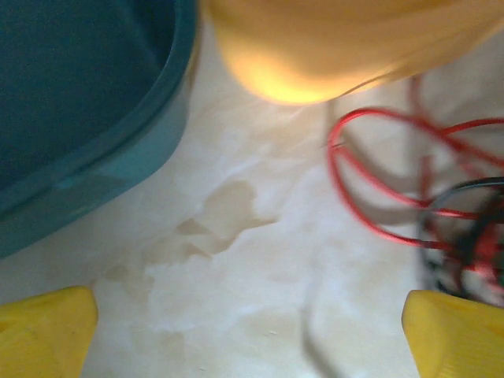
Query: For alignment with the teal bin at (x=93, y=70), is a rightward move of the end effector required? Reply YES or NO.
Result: NO
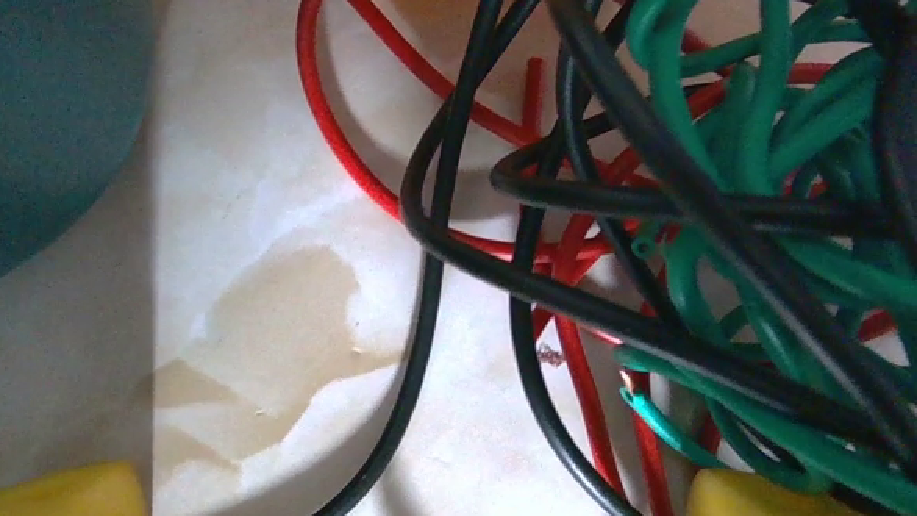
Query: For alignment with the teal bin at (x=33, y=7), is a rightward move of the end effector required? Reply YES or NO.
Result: NO
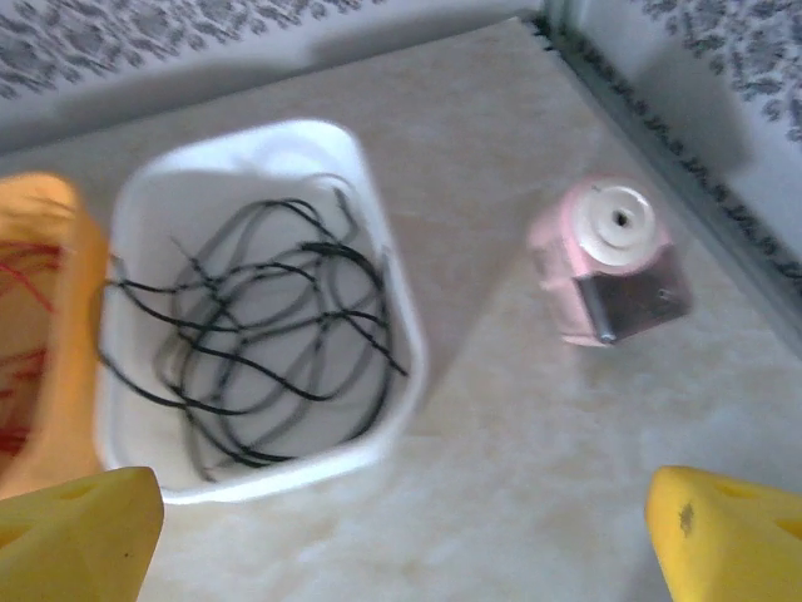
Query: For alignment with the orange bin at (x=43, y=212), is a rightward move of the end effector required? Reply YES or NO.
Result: NO
